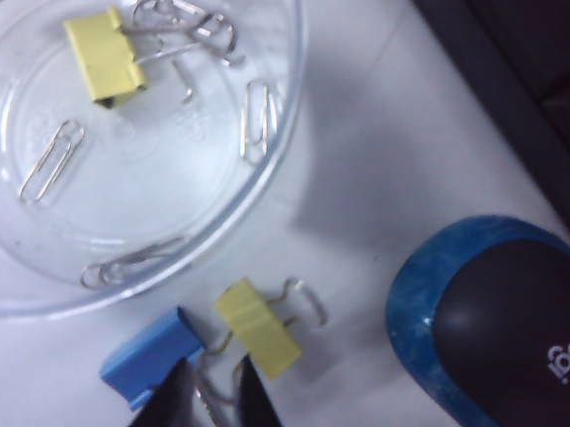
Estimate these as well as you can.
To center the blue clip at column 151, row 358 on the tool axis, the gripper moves 0.021 meters left and 0.022 meters down.
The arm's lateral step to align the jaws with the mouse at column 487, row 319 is 0.062 meters right.
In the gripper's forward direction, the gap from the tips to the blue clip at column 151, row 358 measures 0.018 meters.
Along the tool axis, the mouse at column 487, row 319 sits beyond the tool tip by 0.013 meters.
